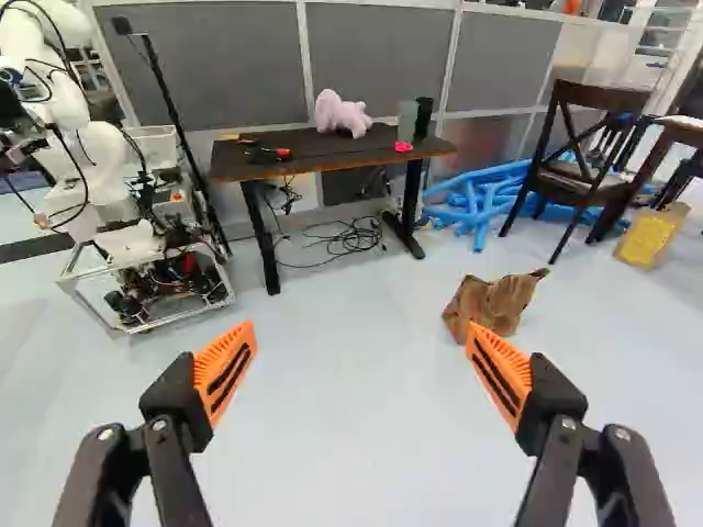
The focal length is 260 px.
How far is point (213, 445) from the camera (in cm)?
85.0
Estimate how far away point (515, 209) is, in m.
1.68
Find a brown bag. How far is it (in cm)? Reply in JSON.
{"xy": [494, 304], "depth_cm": 106.5}
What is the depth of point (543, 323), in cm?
125.6
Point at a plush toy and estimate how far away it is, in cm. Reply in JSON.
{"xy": [335, 114], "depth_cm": 130.1}
